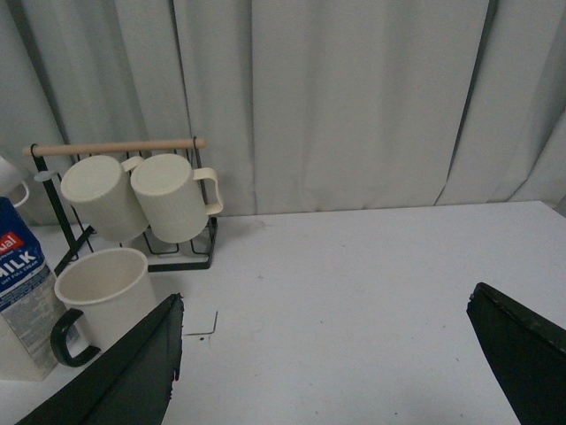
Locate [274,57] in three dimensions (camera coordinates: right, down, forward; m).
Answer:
(-0.012, -0.220, 0.486)

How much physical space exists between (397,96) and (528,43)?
18.5cm

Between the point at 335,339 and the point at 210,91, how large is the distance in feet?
1.245

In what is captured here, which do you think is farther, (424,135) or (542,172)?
(542,172)

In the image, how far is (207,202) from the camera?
51.7 centimetres

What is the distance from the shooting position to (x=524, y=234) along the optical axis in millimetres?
585

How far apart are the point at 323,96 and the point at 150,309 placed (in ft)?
1.231

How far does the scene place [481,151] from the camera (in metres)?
0.589

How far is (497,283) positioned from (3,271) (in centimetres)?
57.7

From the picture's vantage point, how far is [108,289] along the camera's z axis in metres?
0.431

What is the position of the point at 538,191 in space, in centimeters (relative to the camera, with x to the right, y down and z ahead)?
(48.5, -4.8, 66.4)

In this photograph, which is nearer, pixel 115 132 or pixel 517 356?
pixel 517 356

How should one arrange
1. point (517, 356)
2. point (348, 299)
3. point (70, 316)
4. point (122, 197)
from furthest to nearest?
point (348, 299) → point (122, 197) → point (70, 316) → point (517, 356)

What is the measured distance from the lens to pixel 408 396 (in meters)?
0.347

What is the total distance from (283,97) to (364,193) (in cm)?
23.0

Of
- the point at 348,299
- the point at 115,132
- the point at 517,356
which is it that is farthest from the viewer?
the point at 115,132

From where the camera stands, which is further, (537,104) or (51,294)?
(537,104)

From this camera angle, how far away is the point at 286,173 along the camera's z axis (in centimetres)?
60.1

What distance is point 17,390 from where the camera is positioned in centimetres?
36.2

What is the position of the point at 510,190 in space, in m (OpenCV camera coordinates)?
(0.429, -0.049, 0.659)

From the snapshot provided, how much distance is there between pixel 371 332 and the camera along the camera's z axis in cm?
41.7

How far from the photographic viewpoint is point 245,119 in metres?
0.543

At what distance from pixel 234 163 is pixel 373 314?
321 millimetres
